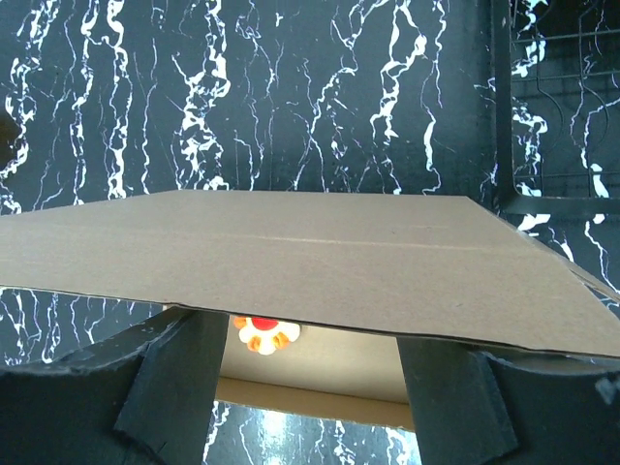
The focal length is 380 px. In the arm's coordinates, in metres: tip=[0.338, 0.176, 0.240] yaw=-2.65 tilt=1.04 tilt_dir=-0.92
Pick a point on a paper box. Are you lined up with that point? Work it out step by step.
Paper box: pixel (364, 268)
Where the gripper would land if it went straight down: (309, 286)
Gap right in the image: about 0.026 m
Gap up in the image: about 0.004 m
Image right, in the arm's axes = (cos(yaw), sin(yaw)) = (cos(-2.65), sin(-2.65)) = (-0.882, -0.472)
Image up, in the arm's axes = (-sin(yaw), cos(yaw)) = (0.472, -0.882)
Move = gap right * image right + gap up * image up = 0.026 * (-0.882, -0.472) + 0.004 * (0.472, -0.882) = (-0.021, -0.016) m
Goal = tip + move = (0.338, 0.176) + (-0.021, -0.016) = (0.317, 0.160) m
Distance to move = sqrt((-0.021)^2 + (-0.016)^2) = 0.026 m
Lined up (within 0.02 m)? 0.026 >= 0.02, so no
